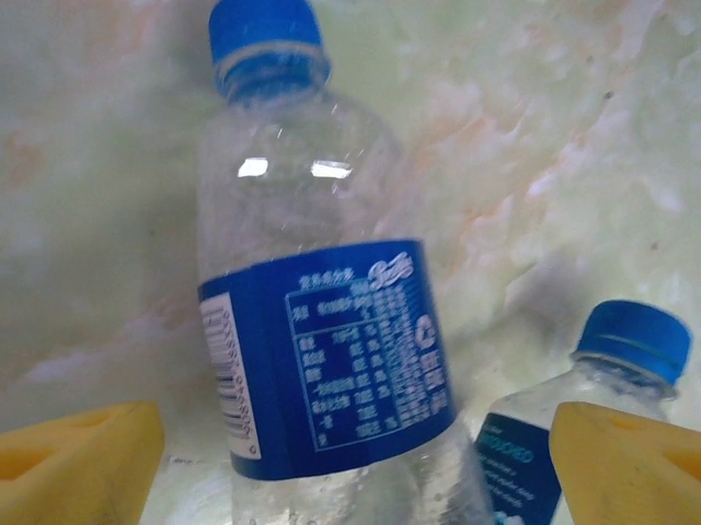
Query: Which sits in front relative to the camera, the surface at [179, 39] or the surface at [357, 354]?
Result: surface at [357, 354]
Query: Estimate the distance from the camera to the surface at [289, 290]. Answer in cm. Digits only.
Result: 8.2
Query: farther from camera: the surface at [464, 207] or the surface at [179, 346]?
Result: surface at [464, 207]
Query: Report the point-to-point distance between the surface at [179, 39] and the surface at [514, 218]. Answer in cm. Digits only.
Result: 13.3
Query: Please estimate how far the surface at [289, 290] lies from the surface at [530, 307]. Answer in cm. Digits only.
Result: 11.8
